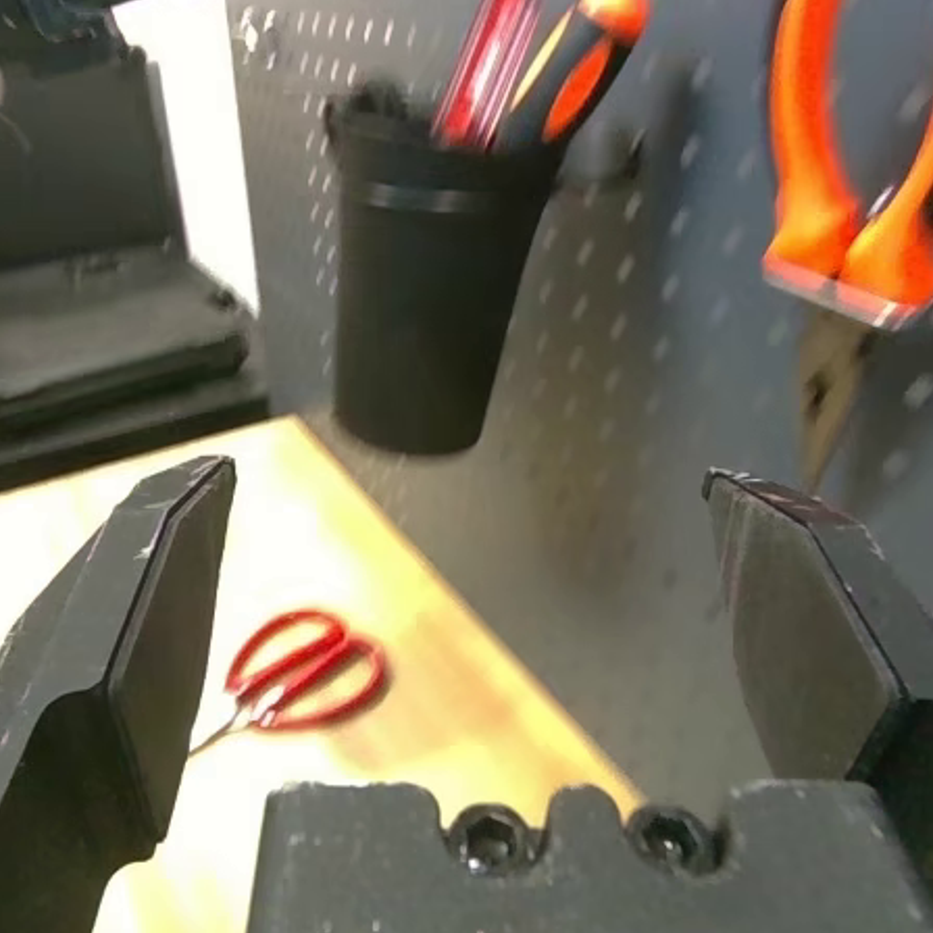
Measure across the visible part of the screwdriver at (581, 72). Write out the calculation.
True size ≈ 2.5 cm
Opposite edges: (541, 47), (607, 88)
Apparent size = sqrt((607 - 541)^2 + (88 - 47)^2) = 78 px
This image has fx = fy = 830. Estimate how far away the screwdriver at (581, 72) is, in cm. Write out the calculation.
Depth = focal length * true size / apparent size = 830 * 2.5 / 78 = 26.6 cm
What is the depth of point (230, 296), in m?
1.336
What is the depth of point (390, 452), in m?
0.321
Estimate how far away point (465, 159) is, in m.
0.263
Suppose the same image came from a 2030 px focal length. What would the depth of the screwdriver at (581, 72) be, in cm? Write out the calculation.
Depth = focal length * true size / apparent size = 2030 * 2.5 / 78 = 65.1 cm
